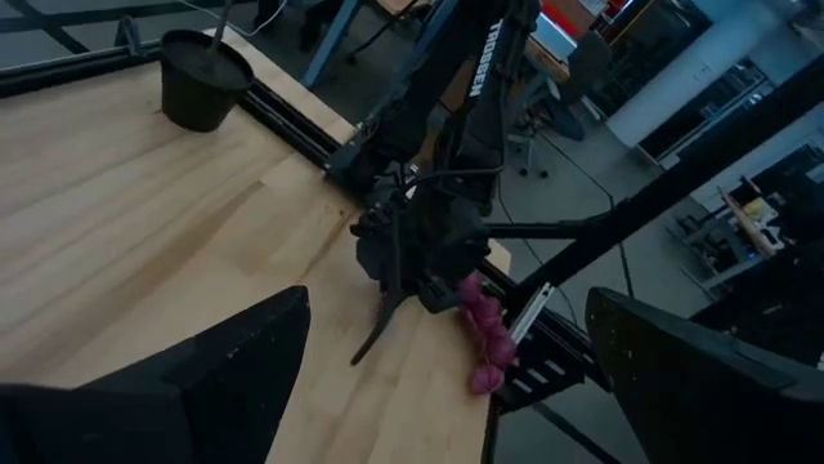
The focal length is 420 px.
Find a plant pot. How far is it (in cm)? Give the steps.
Position in the image: (207, 77)
Opposite edges: (207, 35), (207, 130)
Apparent size = 130 - 35 = 95 px
True size ~ 13.7 cm
Depth = focal length * true size / apparent size = 420 * 13.7 / 95 = 60.6 cm
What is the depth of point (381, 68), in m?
3.36
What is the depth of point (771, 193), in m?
4.82
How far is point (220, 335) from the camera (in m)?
0.07
